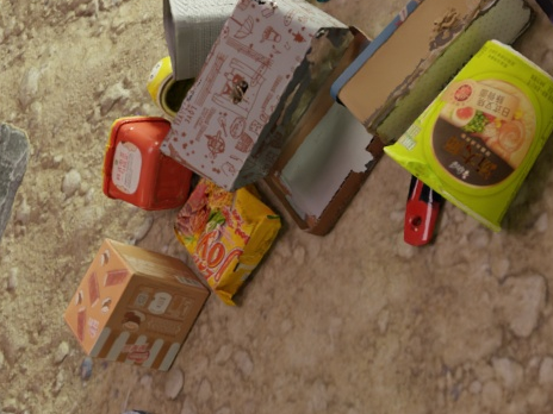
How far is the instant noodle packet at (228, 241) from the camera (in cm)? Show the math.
Edge pixels: (256, 194), (203, 279)
True size ≈ 10.0 cm
Size in the image = √((256 − 203)² + (279 − 194)²) = 100 px
Focal length ≈ 1090 px
Distance from the camera = focal length × true size / size in the image = 1090 × 10.0 / 100 = 109.0 cm
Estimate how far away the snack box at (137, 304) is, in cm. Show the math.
Edge pixels: (162, 254), (105, 360)
True size ≈ 12.0 cm
Size in the image = √((162 − 105)² + (360 − 254)²) = 120 px
Distance from the camera = focal length × true size / size in the image = 1090 × 12.0 / 120 = 109.0 cm
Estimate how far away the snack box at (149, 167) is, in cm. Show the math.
Edge pixels: (148, 115), (148, 211)
True size ≈ 10.2 cm
Size in the image = 211 − 115 = 96 px
Distance from the camera = focal length × true size / size in the image = 1090 × 10.2 / 96 = 115.8 cm
